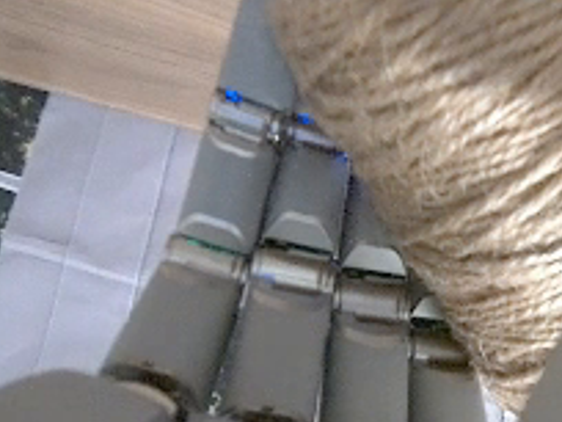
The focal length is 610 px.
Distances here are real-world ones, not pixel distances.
Straight-line distance, point (x=20, y=6) to point (x=26, y=260): 19.0 cm.
In the comparison between point (x=117, y=263) and point (x=20, y=6), the closer to the camera is point (x=20, y=6).
Point (x=34, y=161) is at a depth of 60.3 cm.
From the viewpoint of this photo, point (x=26, y=260) is 58.1 cm away.
Measured point to point, point (x=199, y=28) and point (x=136, y=211) are 20.1 cm apart.
